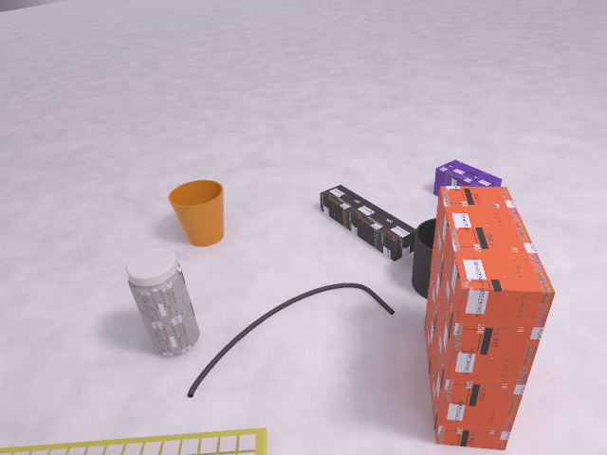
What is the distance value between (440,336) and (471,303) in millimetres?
102

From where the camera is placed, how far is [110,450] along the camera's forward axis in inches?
17.54

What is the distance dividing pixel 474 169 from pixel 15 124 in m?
1.323

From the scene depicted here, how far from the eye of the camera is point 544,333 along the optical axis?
548 mm

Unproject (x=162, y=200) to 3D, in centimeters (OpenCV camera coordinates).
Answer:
(-28.2, -5.4, 89.8)

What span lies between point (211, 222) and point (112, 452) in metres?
0.367

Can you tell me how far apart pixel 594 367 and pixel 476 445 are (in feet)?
0.594

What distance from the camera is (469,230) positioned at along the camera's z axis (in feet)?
1.270

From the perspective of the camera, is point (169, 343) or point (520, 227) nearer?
point (520, 227)

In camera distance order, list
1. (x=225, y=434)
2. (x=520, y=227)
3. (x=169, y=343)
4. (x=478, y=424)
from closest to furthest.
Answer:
1. (x=520, y=227)
2. (x=478, y=424)
3. (x=225, y=434)
4. (x=169, y=343)

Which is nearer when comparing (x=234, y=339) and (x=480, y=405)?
(x=480, y=405)

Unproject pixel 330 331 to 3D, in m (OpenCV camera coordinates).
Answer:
(0.035, 0.134, 0.577)

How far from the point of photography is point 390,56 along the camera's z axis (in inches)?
66.92

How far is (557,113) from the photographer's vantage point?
1118 millimetres

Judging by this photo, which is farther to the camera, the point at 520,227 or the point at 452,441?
the point at 452,441

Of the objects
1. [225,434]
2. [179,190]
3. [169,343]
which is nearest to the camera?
[225,434]

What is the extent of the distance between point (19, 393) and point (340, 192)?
1.790ft

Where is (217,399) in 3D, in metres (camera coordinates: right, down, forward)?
(-0.097, 0.194, 0.505)

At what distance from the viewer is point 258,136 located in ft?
3.744

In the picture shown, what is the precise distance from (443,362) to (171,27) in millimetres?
2702

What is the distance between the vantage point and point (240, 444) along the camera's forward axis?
17.36 inches

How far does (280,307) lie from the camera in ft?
2.005

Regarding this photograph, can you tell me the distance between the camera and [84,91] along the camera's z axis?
63.48 inches
